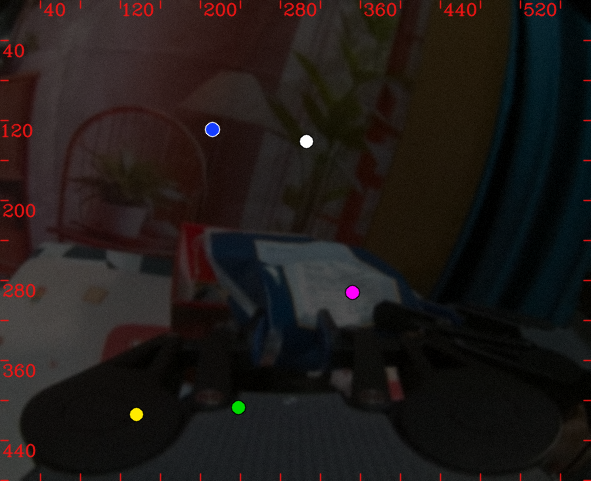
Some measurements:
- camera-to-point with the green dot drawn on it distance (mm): 56
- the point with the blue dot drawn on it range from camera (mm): 595
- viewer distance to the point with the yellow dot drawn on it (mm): 48
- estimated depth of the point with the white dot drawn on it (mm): 674
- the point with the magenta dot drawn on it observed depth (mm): 167
